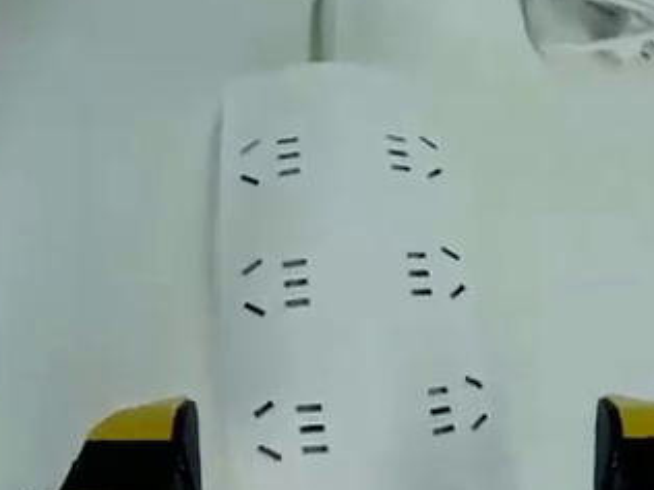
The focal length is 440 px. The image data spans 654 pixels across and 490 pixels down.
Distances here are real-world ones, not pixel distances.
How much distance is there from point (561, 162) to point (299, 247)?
0.478 feet

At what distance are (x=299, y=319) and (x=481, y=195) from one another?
0.103 m

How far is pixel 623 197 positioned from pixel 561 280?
0.070 m

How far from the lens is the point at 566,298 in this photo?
176 millimetres

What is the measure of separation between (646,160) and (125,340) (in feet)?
0.946

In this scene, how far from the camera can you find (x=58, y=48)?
0.675 ft

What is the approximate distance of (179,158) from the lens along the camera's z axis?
18.8cm

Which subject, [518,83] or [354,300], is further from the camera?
[518,83]

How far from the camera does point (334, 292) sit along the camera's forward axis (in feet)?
0.475

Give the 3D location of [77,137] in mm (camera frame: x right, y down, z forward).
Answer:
(-126, -50, 188)

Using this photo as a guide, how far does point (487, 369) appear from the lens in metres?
0.137

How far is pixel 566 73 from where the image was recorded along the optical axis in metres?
0.223

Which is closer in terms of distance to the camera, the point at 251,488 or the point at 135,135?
the point at 251,488

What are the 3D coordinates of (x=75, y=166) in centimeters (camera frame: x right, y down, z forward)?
(-12.3, -3.5, 18.4)

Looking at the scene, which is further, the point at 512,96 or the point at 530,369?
the point at 512,96

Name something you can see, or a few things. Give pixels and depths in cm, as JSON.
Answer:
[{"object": "strip", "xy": [369, 354], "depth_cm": 13.6}]

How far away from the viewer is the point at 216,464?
0.149m

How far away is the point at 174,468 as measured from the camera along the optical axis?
80 millimetres
